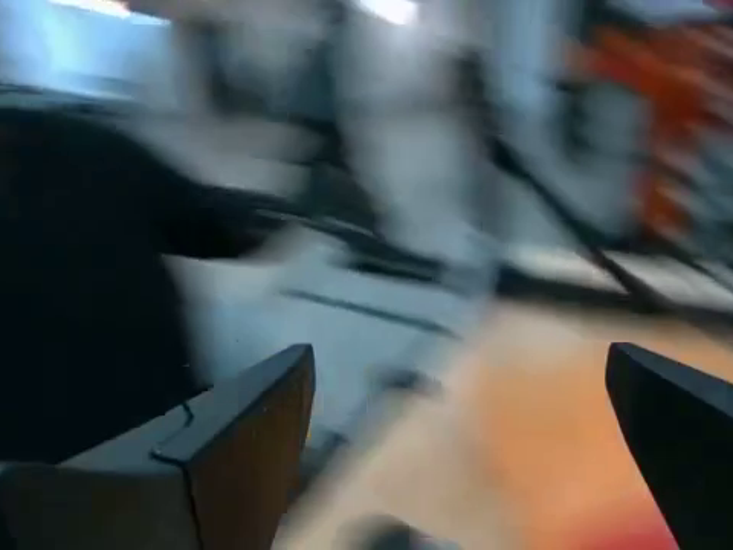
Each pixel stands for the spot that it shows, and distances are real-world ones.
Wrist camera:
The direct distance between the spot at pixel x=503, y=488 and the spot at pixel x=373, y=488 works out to 5 inches.
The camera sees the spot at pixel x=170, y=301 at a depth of 22 inches.
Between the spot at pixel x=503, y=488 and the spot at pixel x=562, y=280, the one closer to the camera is the spot at pixel x=503, y=488.
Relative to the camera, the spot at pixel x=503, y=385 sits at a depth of 22 inches.
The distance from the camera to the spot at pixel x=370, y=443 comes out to 20 inches.
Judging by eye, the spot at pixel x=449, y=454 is 19 inches from the camera.
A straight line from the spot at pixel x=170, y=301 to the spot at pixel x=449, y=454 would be 13 inches long.
